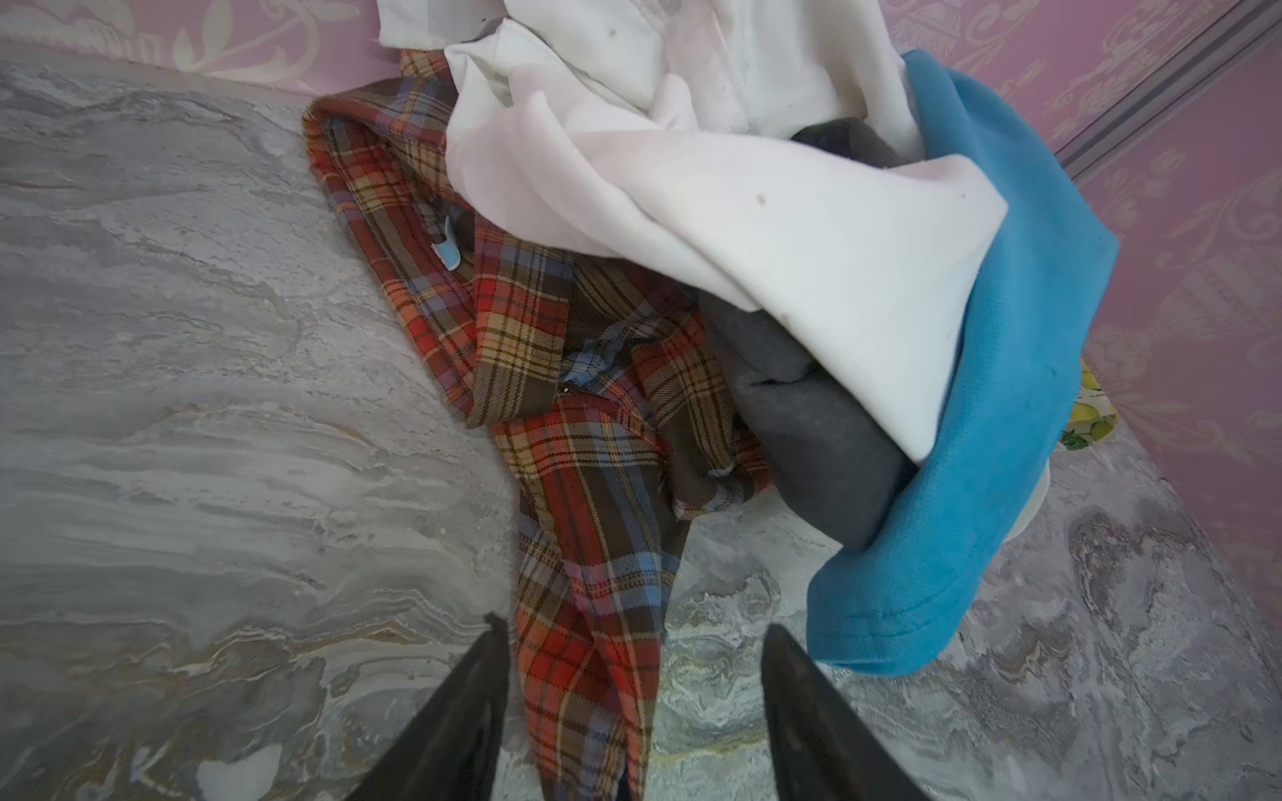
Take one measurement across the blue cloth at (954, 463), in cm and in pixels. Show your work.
True span ≈ 24.5 cm
Opposite edges: (918, 669), (1017, 114)
Apparent span = √((1017 - 918)² + (669 - 114)²) = 564 px
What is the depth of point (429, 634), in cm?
17.6
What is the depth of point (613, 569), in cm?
18.1
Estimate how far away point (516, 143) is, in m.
0.13
